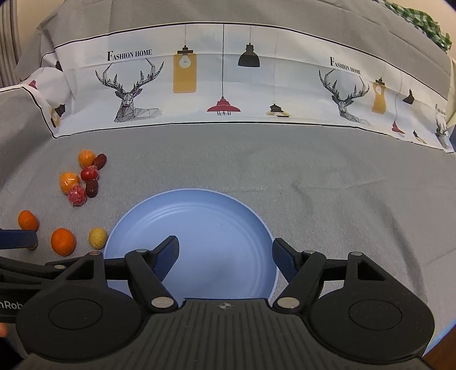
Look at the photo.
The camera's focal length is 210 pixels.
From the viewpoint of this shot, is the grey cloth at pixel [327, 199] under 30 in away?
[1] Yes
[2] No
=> [1]
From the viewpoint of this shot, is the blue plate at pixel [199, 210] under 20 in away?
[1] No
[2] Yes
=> [2]
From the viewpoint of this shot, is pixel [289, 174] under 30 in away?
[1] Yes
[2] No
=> [1]
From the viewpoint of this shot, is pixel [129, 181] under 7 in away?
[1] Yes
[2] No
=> [2]
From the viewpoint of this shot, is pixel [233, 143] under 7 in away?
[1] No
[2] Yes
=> [1]
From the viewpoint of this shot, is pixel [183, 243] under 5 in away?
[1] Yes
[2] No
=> [2]
